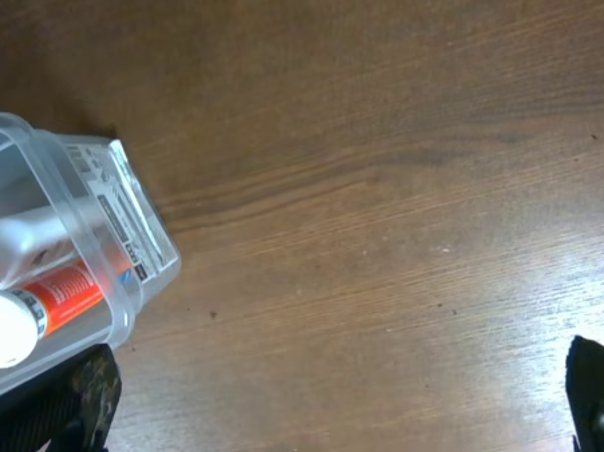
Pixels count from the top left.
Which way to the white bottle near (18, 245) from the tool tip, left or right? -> left
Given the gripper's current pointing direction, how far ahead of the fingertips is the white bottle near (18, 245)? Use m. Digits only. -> 0.120
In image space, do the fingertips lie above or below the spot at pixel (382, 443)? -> above
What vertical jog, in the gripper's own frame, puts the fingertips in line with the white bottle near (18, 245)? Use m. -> 0.037 down
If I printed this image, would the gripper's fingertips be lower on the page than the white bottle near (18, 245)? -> yes
